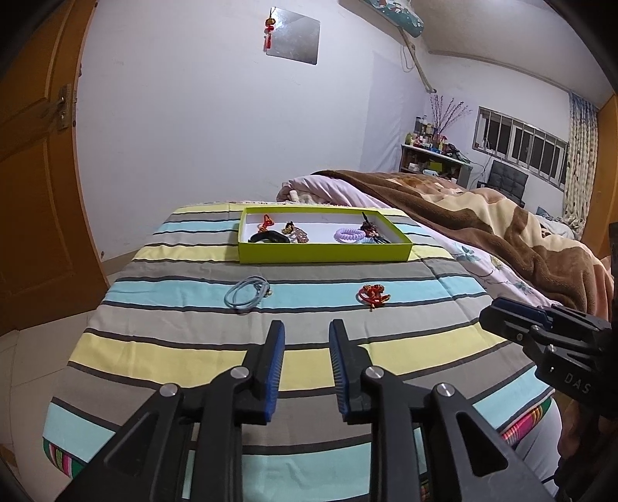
The green tray near (x=325, y=255) has a depth from the camera of 13.7 inches.
The z-distance from the camera to the surface at (x=449, y=278) is 13.5 inches.
The green tray near (x=325, y=255) and the surface at (x=181, y=156) are 45.0 inches apart.
Between the surface at (x=279, y=259) and the surface at (x=480, y=173), the one more in the foreground is the surface at (x=279, y=259).
Out of the surface at (x=299, y=68) and the surface at (x=360, y=317), closest to the camera is the surface at (x=360, y=317).
Between the surface at (x=181, y=156) and the surface at (x=167, y=302), the one that lies farther from the camera is the surface at (x=181, y=156).
